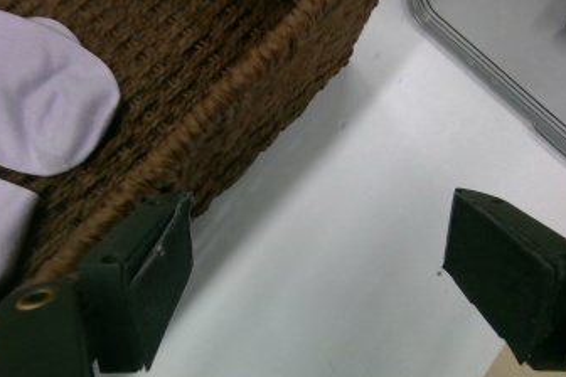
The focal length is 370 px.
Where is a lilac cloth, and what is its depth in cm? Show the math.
Location: (22, 91)
Edges: (3, 165), (39, 20)
Apparent size = sqrt((39 - 3)^2 + (165 - 20)^2) = 149 px
Real size: about 8.5 cm
Distance from the camera = focal length * real size / apparent size = 370 * 8.5 / 149 = 21.1 cm
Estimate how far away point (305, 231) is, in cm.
21.5
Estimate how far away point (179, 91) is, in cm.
21.8
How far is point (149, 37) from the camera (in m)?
0.22
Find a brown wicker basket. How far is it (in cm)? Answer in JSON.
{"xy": [223, 54], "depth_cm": 22.5}
